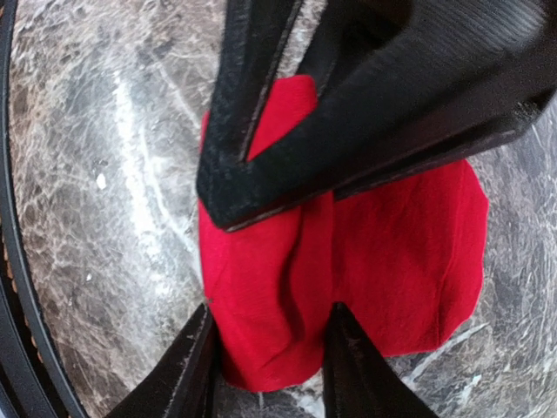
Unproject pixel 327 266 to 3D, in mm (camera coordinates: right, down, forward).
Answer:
(14, 14, 71)

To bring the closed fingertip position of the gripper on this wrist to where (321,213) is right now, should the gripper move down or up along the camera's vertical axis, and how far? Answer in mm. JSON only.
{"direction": "up", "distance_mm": 29}

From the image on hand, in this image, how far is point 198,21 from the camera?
9.3 cm

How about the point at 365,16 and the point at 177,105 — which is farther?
the point at 177,105

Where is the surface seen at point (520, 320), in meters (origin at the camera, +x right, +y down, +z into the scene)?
(0.130, 0.057, 0.109)

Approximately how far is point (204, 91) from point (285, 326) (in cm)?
7.7

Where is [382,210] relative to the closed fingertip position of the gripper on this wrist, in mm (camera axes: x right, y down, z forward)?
(36, -30, 14)

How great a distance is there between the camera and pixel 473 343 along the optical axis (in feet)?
0.35

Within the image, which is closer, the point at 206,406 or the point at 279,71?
the point at 206,406

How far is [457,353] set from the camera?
10.5cm

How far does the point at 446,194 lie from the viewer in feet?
0.30

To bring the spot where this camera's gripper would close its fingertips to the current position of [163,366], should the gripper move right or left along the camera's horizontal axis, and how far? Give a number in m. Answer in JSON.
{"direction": "left", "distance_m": 0.022}

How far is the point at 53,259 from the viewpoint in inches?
3.49

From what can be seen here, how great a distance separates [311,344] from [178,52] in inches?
4.03

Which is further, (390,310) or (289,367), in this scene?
(390,310)

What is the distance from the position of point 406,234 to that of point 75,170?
0.388 feet

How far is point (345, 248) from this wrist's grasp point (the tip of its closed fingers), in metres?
0.03

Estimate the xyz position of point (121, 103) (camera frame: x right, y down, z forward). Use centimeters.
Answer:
(-5.2, -3.7, 9.1)

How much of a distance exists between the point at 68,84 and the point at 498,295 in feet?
0.67

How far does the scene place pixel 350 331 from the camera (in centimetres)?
6.2

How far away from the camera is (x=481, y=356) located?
0.11 meters

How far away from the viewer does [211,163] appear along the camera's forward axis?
65 millimetres

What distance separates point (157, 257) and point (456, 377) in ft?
0.46

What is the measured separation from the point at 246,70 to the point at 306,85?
0.02 m

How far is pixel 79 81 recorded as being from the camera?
89 mm
